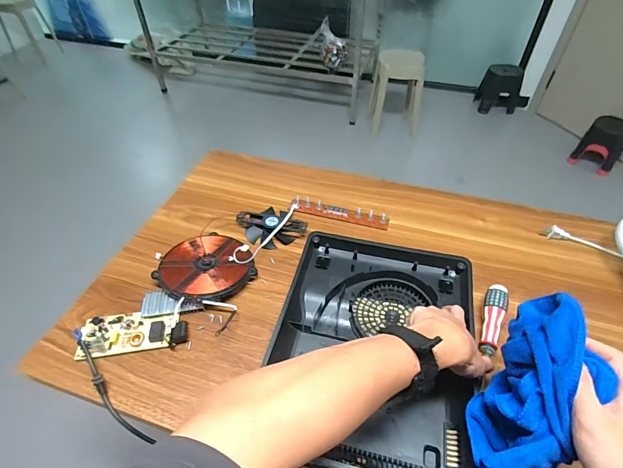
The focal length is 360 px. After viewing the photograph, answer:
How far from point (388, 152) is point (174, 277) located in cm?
214.0

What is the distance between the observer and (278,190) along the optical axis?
823 mm

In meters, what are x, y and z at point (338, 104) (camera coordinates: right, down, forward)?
(0.183, -0.893, 2.478)

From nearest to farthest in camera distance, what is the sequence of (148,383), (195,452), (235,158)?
(195,452) < (148,383) < (235,158)

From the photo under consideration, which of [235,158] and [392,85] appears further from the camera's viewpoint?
[392,85]

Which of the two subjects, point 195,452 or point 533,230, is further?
point 533,230

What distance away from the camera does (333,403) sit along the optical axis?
24.9 centimetres

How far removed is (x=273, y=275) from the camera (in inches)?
25.15

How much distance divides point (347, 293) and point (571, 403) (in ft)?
1.02

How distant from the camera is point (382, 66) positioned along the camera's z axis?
6.832 ft

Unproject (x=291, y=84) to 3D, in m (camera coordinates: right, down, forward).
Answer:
(-0.151, -1.108, 2.660)

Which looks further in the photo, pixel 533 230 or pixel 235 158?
pixel 235 158

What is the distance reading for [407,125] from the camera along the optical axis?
245.1 cm

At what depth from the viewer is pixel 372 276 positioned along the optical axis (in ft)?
1.91

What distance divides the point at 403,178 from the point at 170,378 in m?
2.20

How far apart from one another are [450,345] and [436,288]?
24.5cm

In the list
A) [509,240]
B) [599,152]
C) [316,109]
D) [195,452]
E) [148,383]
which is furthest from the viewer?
[316,109]

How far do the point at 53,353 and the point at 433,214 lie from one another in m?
0.71

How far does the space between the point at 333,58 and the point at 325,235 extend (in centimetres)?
210.4

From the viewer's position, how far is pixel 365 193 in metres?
0.81

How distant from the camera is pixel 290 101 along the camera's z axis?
107.33 inches

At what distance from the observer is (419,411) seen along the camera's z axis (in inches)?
18.09

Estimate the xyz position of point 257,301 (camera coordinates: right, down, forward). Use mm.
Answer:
(-91, 114, 602)
